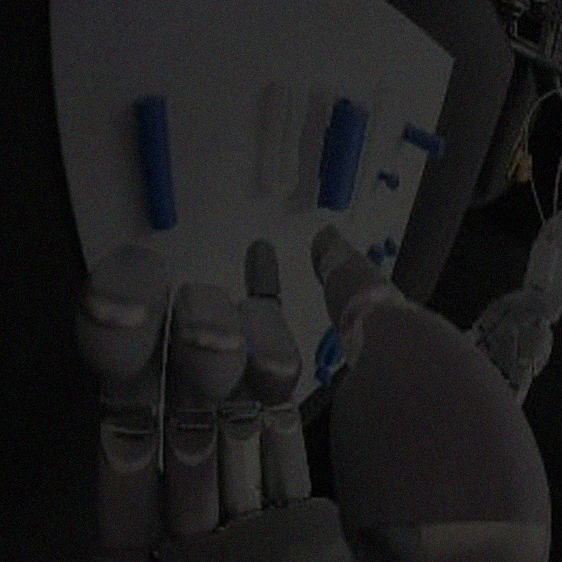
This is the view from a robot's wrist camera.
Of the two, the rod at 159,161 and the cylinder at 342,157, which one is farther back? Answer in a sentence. In this photo, of the rod at 159,161 and the cylinder at 342,157, the more distant one is the cylinder.
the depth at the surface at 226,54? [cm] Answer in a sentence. Relative to the camera, the surface at 226,54 sits at a depth of 13.6 cm.
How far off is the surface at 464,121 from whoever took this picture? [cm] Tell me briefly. The surface at 464,121 is at a depth of 40.1 cm.
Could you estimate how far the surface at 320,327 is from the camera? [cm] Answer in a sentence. Measured from the camera, the surface at 320,327 is 33.4 cm away.
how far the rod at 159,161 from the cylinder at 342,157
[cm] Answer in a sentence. The direct distance between the rod at 159,161 and the cylinder at 342,157 works out to 11.7 cm.
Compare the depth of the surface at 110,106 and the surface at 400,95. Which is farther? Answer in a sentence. In this photo, of the surface at 110,106 and the surface at 400,95, the more distant one is the surface at 400,95.
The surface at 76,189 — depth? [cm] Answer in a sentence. The distance from the camera to the surface at 76,189 is 11.4 cm.
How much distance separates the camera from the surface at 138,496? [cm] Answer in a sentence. From the lens, the surface at 138,496 is about 7.1 cm away.
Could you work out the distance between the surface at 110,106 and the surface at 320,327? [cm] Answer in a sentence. From the surface at 110,106 to the surface at 320,327 it is 27.6 cm.
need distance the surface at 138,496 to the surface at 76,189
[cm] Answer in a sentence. The real-world distance between the surface at 138,496 and the surface at 76,189 is approximately 10.9 cm.
